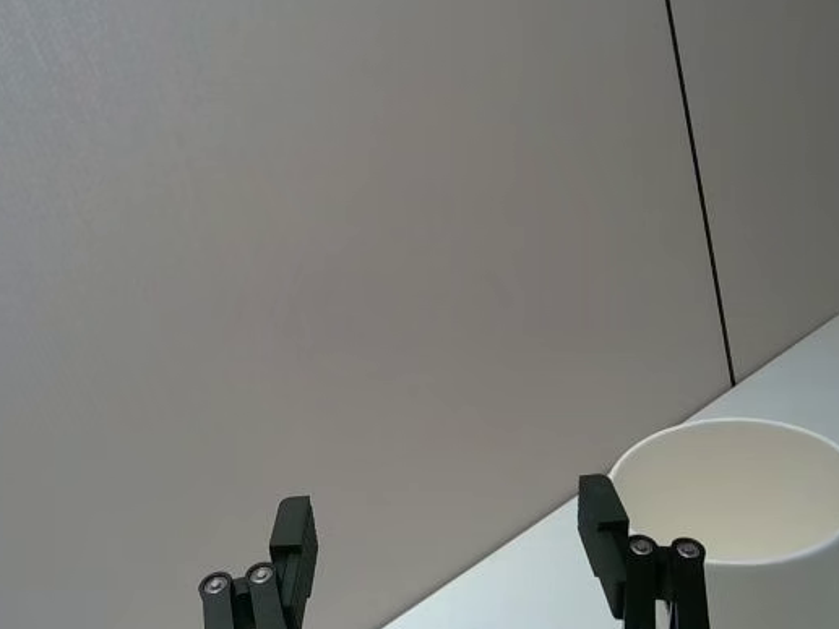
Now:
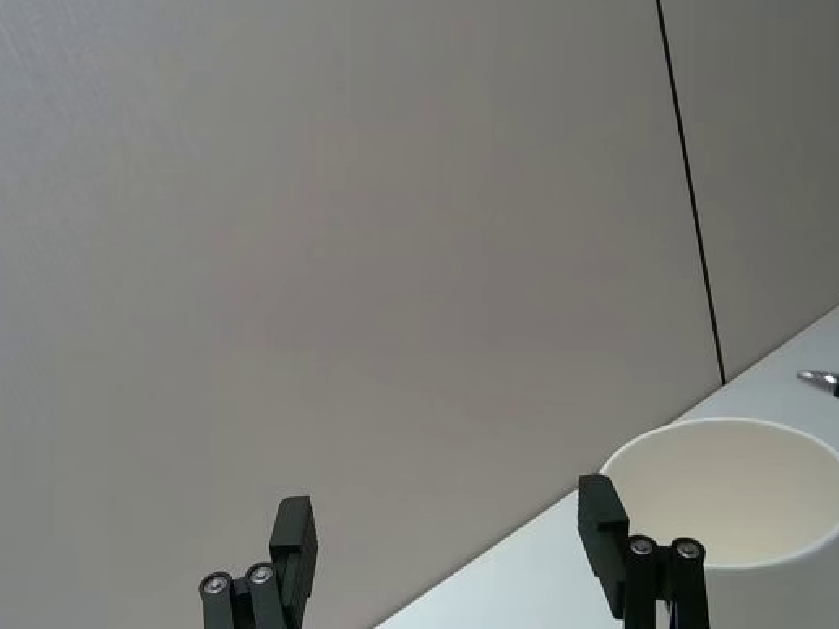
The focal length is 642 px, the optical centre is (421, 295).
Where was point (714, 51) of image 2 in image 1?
[725, 54]
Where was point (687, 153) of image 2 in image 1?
[697, 155]
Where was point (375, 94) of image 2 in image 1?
[389, 99]
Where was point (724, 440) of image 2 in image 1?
[733, 439]
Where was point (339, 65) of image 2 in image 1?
[354, 70]
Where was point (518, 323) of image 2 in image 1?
[529, 324]
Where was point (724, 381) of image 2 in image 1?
[734, 382]
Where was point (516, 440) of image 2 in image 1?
[527, 439]
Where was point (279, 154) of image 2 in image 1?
[296, 158]
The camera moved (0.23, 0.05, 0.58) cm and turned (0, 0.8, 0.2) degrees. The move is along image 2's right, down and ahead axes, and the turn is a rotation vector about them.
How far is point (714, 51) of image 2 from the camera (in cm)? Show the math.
Same point in image 1: (725, 54)
Lens distortion: small
With the camera's turn undone = (725, 54) rotated by (0, -0.8, -0.2) degrees = (713, 55)
Disparity in y = 55 − 51 = 4 px, too small to triangulate
Estimated depth ≈ 45.6 cm
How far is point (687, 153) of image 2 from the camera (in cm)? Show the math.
Same point in image 1: (697, 155)
Lens distortion: small
With the camera's turn undone = (697, 155) rotated by (0, -0.8, -0.2) degrees = (686, 155)
Disparity in y = 155 − 153 = 2 px, too small to triangulate
Estimated depth ≈ 45.9 cm
